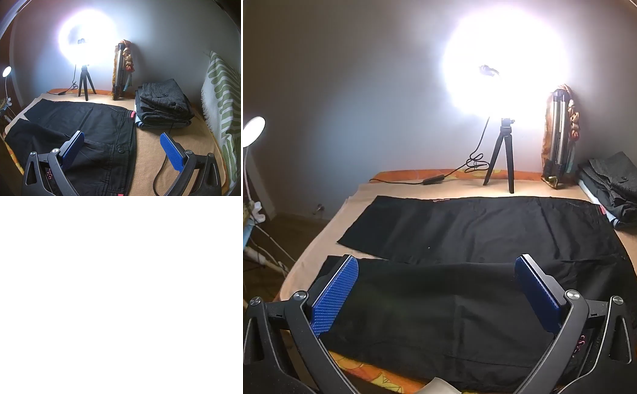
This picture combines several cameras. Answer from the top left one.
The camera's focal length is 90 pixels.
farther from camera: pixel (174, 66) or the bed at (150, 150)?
Pixel (174, 66)
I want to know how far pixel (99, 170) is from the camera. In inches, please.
7.1 inches
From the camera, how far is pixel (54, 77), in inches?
23.8 inches
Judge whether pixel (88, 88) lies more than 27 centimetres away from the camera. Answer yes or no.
Yes
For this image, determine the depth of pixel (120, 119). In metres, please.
0.358 metres
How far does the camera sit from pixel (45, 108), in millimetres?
393 millimetres
